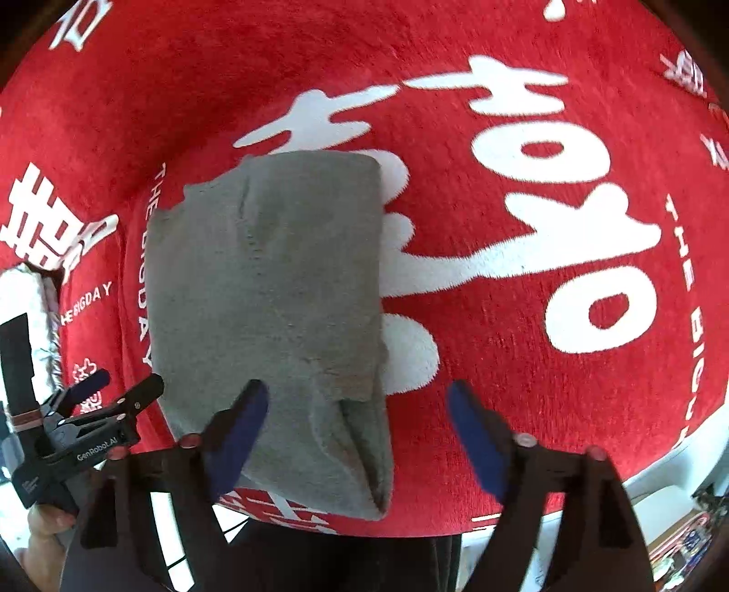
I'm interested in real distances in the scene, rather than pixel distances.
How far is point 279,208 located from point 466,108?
181 millimetres

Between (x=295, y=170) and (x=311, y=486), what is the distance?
21.3 cm

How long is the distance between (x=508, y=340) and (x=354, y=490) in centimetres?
13.6

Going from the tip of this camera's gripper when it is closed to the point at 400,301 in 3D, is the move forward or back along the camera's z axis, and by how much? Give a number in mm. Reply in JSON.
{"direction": "forward", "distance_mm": 58}

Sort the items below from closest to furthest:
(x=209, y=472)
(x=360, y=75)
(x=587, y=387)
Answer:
1. (x=209, y=472)
2. (x=587, y=387)
3. (x=360, y=75)

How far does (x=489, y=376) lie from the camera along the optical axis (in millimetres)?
168

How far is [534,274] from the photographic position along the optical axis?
0.534 feet

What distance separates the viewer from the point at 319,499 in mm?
152

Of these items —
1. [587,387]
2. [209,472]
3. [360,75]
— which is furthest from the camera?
[360,75]

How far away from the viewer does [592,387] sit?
0.144 m

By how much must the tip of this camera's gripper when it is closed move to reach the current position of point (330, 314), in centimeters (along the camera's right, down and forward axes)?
(-1.8, -3.4, 2.8)

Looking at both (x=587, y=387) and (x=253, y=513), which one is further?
(x=253, y=513)

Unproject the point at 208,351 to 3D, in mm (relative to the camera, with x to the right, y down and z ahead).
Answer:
(-107, 30, 177)

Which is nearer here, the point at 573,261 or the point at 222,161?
the point at 573,261

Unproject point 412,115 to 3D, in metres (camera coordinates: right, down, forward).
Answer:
(0.044, -0.166, 0.196)

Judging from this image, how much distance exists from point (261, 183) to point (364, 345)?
0.139m

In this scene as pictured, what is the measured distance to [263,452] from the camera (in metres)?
0.162

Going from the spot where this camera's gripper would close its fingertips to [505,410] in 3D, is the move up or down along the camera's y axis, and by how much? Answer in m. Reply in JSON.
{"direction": "down", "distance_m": 0.031}

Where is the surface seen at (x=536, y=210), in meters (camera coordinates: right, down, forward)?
(0.127, -0.071, 0.163)

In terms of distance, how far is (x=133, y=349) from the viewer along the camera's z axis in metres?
0.284

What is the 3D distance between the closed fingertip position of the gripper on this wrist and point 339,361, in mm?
26

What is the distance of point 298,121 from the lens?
22.9 centimetres

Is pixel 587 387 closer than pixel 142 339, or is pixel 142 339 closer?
pixel 587 387

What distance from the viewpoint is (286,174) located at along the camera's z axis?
178 mm

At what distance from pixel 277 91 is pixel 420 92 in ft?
0.540

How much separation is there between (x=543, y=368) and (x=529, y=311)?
0.132 feet

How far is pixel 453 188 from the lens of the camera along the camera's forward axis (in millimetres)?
182
